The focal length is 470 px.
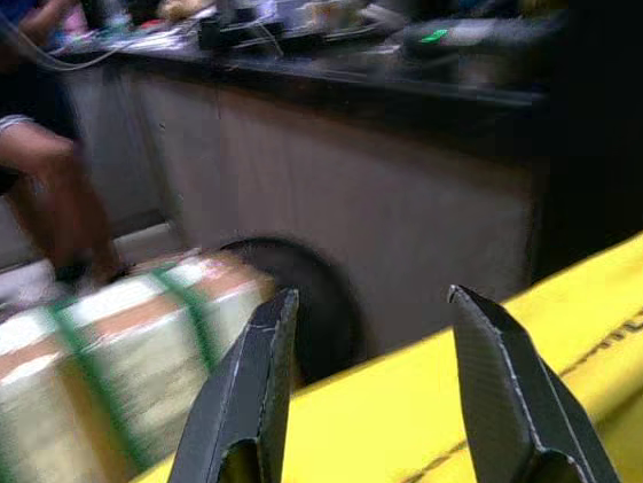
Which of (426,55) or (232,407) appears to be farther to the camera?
(426,55)

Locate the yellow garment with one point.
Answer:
(404, 466)

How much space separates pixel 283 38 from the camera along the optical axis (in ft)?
3.146

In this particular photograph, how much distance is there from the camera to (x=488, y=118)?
1.461ft

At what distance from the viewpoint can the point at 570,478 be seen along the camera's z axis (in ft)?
0.208

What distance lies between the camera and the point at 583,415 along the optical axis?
7.0 cm

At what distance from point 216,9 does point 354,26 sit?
0.358 metres

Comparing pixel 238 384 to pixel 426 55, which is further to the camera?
pixel 426 55

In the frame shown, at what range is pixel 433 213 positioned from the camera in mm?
563

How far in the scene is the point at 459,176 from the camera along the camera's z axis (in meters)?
0.510

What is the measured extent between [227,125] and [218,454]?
1037 millimetres

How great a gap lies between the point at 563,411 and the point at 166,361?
231mm

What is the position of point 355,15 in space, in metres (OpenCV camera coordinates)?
(0.086, -0.558, 1.168)

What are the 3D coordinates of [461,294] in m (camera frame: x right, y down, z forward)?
(0.031, 0.012, 0.103)

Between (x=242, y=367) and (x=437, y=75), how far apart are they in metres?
0.487

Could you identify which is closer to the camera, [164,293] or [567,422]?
[567,422]

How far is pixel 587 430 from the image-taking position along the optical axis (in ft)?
0.222

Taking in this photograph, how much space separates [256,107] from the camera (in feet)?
2.946
